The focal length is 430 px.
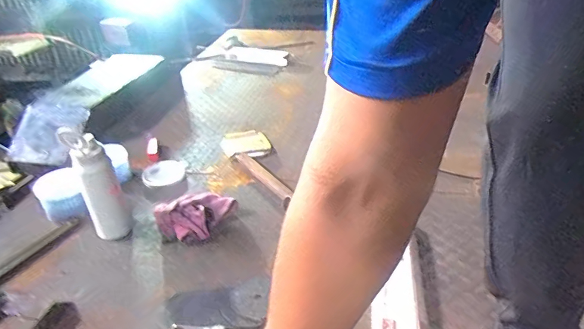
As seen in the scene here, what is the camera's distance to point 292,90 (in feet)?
5.747

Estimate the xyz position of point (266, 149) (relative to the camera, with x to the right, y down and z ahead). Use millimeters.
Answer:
(-82, -48, 1371)

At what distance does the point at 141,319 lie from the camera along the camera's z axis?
0.834 meters

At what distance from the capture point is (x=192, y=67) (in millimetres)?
2070

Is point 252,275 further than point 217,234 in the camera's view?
No

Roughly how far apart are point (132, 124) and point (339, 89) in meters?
1.459

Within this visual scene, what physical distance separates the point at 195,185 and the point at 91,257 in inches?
13.43

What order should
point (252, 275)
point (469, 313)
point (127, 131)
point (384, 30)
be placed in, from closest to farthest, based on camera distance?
point (384, 30)
point (469, 313)
point (252, 275)
point (127, 131)

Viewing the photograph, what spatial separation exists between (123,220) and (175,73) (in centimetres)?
104.3

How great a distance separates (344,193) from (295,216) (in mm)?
49

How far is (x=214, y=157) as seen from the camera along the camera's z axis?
4.507 feet

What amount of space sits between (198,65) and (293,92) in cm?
62.2

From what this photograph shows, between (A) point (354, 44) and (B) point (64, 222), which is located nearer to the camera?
(A) point (354, 44)

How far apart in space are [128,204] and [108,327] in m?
0.334

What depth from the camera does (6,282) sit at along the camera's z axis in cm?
92.4

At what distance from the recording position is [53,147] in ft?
4.439

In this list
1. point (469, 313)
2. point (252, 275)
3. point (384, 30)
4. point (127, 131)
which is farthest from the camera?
point (127, 131)

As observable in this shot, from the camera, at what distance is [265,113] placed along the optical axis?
1582 mm

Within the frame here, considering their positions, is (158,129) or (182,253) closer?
(182,253)

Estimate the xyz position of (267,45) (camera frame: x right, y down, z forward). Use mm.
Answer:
(-132, -652, 2367)

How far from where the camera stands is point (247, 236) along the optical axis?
1028mm

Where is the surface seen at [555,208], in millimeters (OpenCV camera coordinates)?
(289, 49, 474)

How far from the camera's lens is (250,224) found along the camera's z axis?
105.9 centimetres
